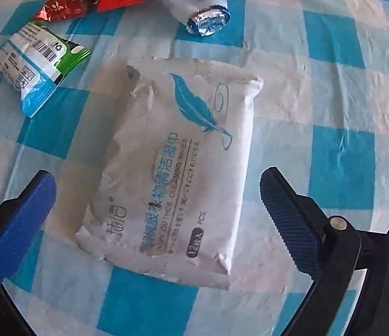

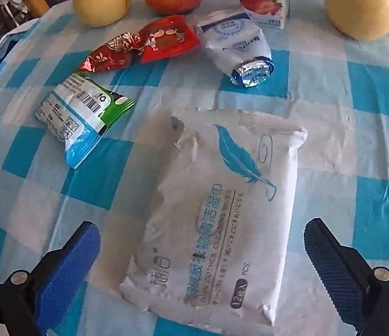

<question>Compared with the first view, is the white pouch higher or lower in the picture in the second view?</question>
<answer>lower</answer>
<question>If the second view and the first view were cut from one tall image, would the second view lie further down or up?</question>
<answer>up</answer>
